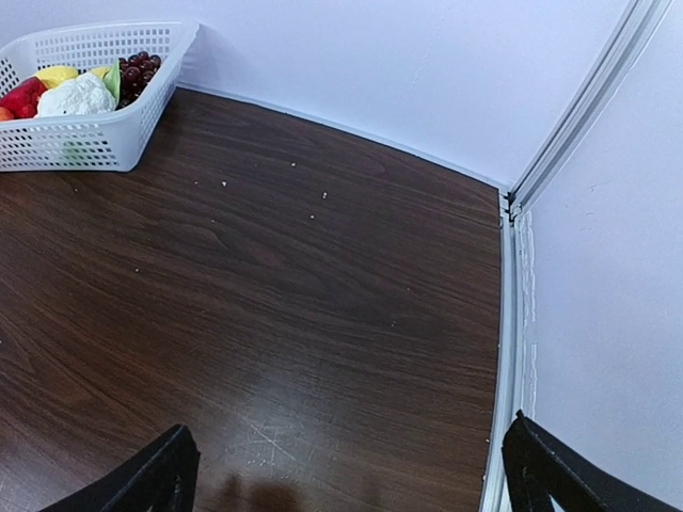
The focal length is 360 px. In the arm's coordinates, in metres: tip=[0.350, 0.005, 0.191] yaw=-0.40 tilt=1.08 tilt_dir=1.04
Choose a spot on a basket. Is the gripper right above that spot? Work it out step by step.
Basket: pixel (110, 141)
Spot straight below the gripper: (300, 472)
Gap right in the image ≈ -0.220 m
Gap up in the image ≈ 0.263 m
Image right, in the arm's axes = (cos(yaw), sin(yaw)) = (cos(-0.40), sin(-0.40)) = (0.921, -0.389)
Image up, in the arm's axes = (-sin(yaw), cos(yaw)) = (0.389, 0.921)
Move = gap right × image right + gap up × image up = -0.220 × (0.921, -0.389) + 0.263 × (0.389, 0.921) = (-0.100, 0.328) m
New position = tip + move = (0.350, 0.005) + (-0.100, 0.328) = (0.250, 0.333) m
Distance to move = √((-0.100)² + 0.328²) = 0.343 m
Lined up (within 0.02 m)? 0.343 ≥ 0.02, so no
